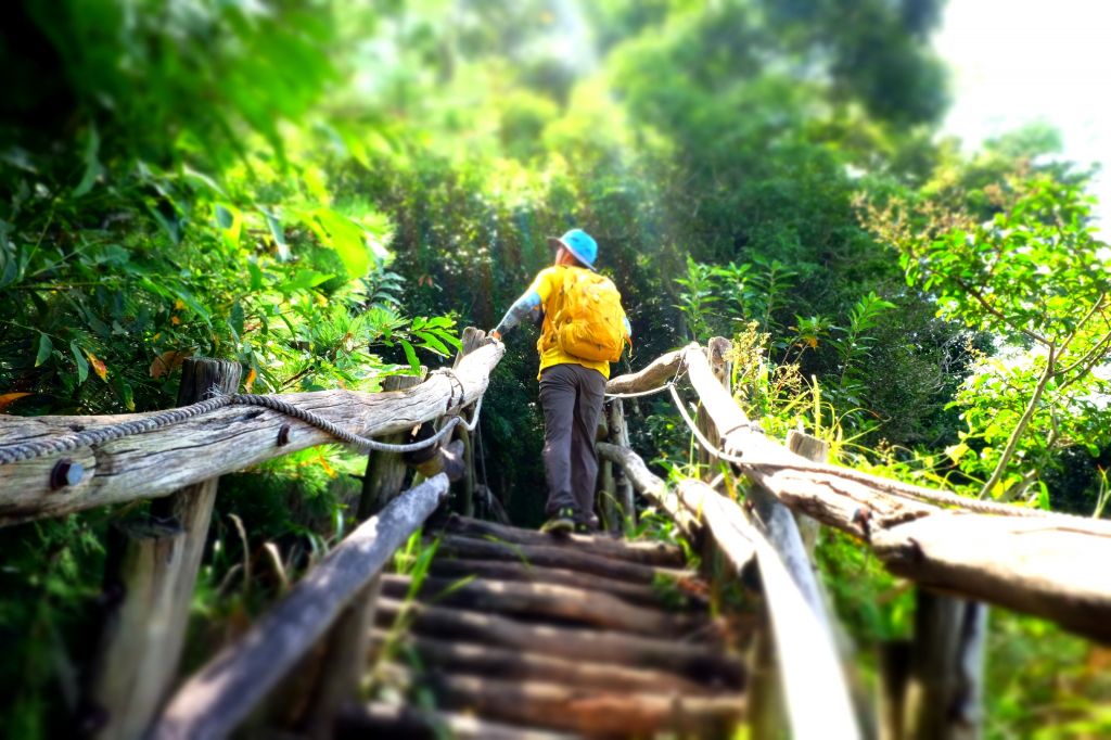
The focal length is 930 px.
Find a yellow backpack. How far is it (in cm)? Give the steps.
Location: (589, 318)
Endpoints: (576, 268), (599, 360)
Size in the image = √((599 - 576)² + (360 - 268)²) = 95 px
Physical size ≈ 49.5 cm
Distance = focal length × physical size / size in the image = 930 × 49.5 / 95 = 484.6 cm
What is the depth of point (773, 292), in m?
4.217
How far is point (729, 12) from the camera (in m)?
1.392
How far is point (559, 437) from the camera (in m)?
5.078
